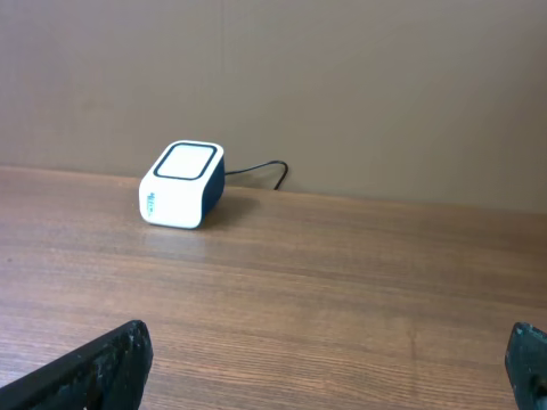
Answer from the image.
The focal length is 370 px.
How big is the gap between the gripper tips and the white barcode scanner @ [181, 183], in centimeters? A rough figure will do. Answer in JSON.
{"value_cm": 45}

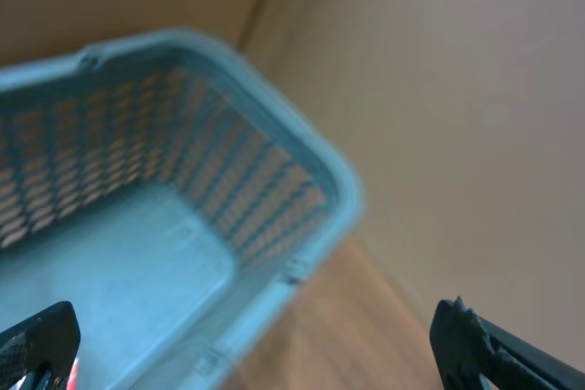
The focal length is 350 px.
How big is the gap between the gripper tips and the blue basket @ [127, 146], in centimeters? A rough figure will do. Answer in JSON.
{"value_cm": 44}

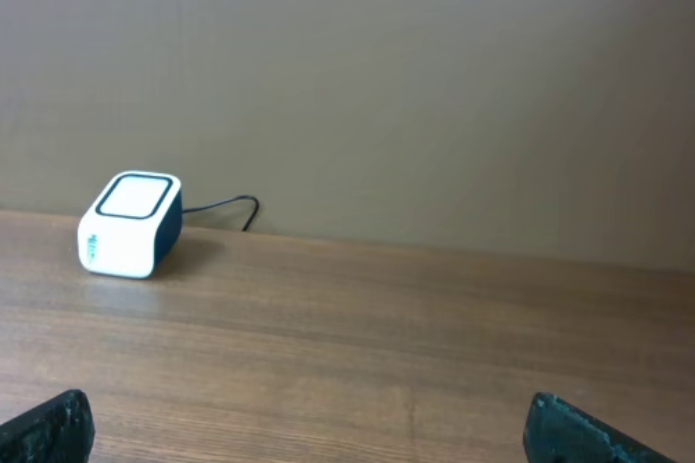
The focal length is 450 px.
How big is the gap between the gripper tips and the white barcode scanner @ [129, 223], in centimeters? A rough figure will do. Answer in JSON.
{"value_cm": 45}

